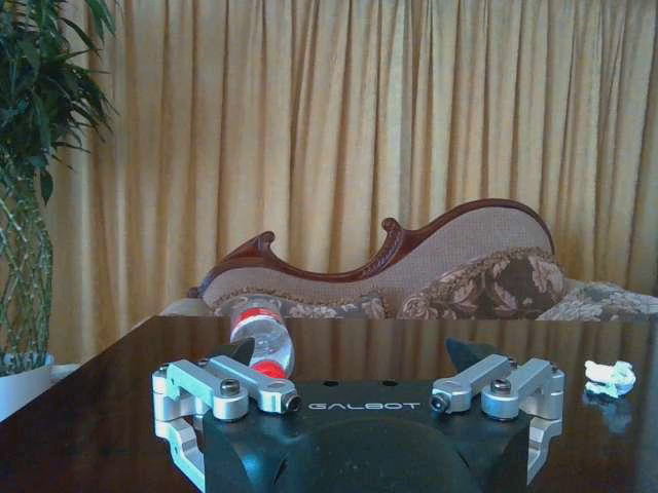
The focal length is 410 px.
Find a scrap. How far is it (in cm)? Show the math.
Position in the image: (610, 376)
Edge pixels: (610, 365), (610, 399)
Apparent span = 399 − 365 = 34 px
Physical span ≈ 3.3 cm
Distance from the camera = focal length × physical span / apparent span = 410 × 3.3 / 34 = 39.8 cm
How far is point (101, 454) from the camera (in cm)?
28.9
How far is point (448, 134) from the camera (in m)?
2.390
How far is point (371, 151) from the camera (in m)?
2.314
